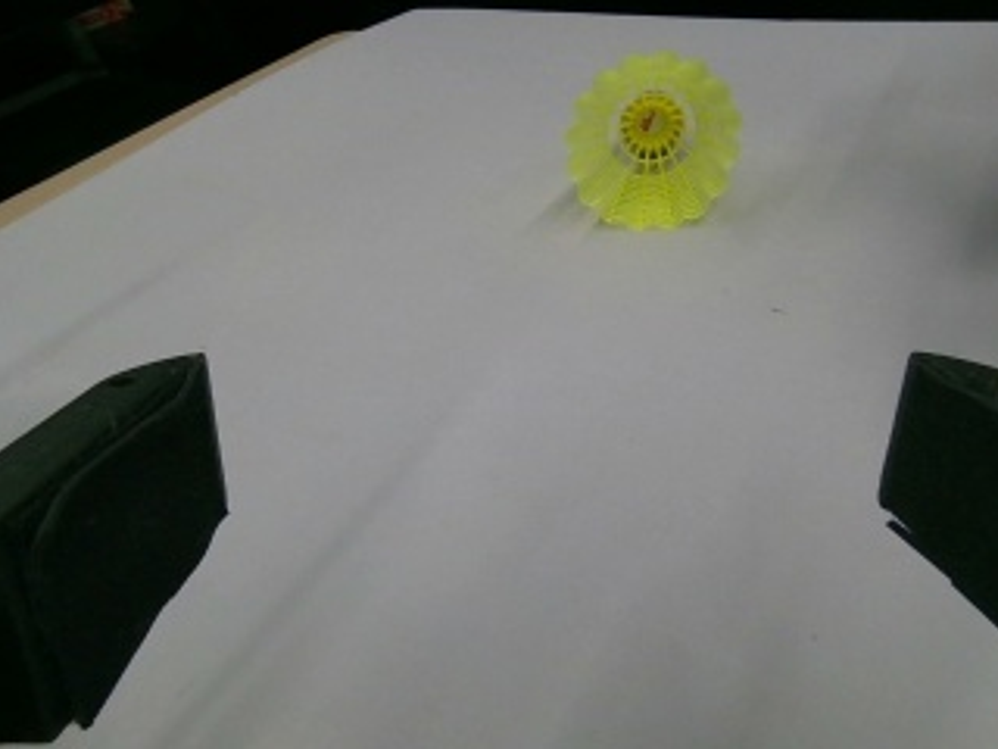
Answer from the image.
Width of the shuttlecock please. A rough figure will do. The shuttlecock measures 7 centimeters across.
